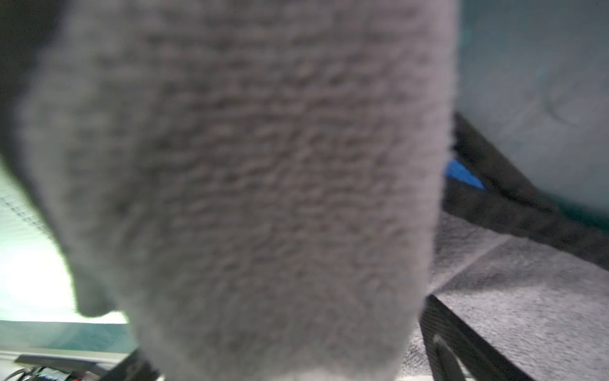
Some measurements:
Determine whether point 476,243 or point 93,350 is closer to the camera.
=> Point 476,243 is in front.
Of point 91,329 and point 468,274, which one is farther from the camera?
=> Point 91,329, I'd say.
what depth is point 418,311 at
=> Close to 6.2 centimeters.
